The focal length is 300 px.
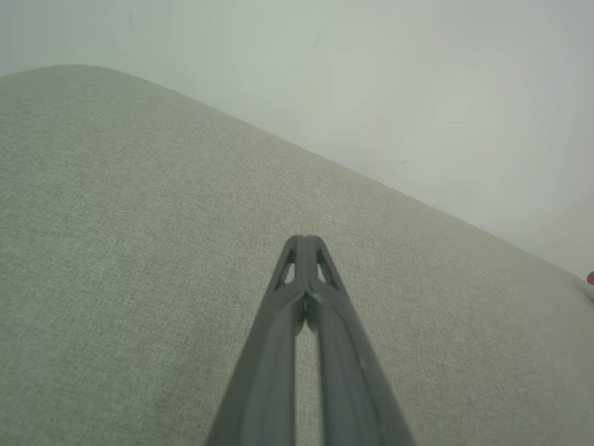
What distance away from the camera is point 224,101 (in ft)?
1.999

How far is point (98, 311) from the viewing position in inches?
6.39

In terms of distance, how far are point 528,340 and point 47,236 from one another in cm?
43.0

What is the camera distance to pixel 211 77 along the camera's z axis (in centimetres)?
58.7

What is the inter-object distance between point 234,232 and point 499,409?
0.823 ft

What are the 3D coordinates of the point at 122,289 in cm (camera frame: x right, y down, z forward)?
(-10.5, 4.0, 17.6)

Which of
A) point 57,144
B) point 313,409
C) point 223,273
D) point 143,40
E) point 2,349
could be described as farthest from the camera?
point 143,40

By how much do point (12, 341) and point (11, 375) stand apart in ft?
0.054

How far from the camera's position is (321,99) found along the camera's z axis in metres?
0.600

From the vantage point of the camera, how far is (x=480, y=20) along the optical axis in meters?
0.515

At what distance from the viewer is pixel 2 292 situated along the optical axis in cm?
14.8

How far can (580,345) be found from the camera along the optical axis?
338 millimetres

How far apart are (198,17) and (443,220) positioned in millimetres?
544

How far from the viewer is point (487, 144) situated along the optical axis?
62.9 centimetres

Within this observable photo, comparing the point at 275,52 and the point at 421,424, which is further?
the point at 275,52

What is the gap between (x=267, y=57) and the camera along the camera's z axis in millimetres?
565

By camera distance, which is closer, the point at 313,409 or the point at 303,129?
the point at 313,409

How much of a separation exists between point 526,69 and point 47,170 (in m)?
0.737

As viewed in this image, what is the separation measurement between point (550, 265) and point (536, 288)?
19.0cm

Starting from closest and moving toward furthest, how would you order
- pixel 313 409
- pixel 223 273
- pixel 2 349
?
pixel 2 349, pixel 313 409, pixel 223 273

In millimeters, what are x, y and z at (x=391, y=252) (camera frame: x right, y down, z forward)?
(99, 31, 311)

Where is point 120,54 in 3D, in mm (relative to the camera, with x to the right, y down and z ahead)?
(-339, -324, 569)
